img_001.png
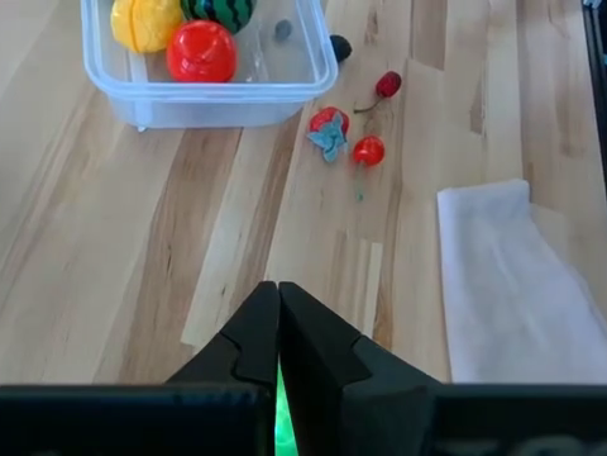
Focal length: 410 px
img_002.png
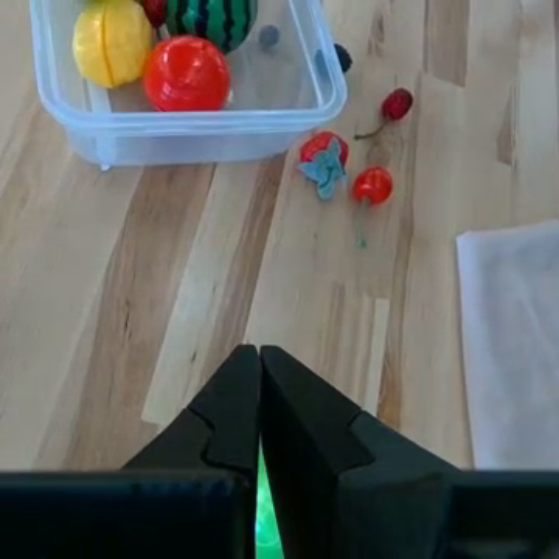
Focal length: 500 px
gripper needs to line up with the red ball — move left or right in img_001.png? left
